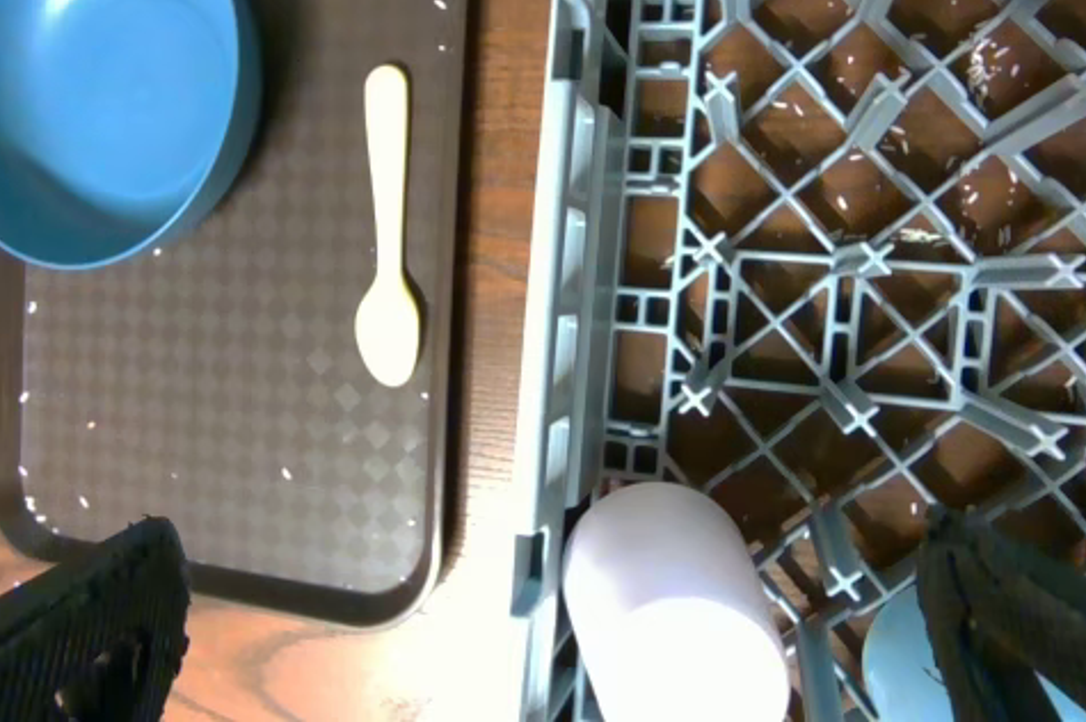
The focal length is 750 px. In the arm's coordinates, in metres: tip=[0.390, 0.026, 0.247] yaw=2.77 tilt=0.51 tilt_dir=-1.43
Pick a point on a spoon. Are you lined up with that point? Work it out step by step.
Spoon: pixel (389, 323)
Spot straight below the gripper: (685, 397)
Gap right in the picture ~ -0.147 m
Gap up in the picture ~ 0.031 m
Picture right, in the arm's axes = (cos(yaw), sin(yaw)) = (cos(2.77), sin(2.77)) = (-0.932, 0.363)
Picture up, in the arm's axes = (-sin(yaw), cos(yaw)) = (-0.363, -0.932)
Move = gap right * picture right + gap up * picture up = -0.147 * (-0.932, 0.363) + 0.031 * (-0.363, -0.932) = (0.126, -0.082) m
New position = tip + move = (0.390, 0.026) + (0.126, -0.082) = (0.516, -0.056) m
Length of the move = sqrt(0.126**2 + (-0.082)**2) = 0.150 m
Lined up (within 0.02 m)? 0.150 >= 0.02, so no
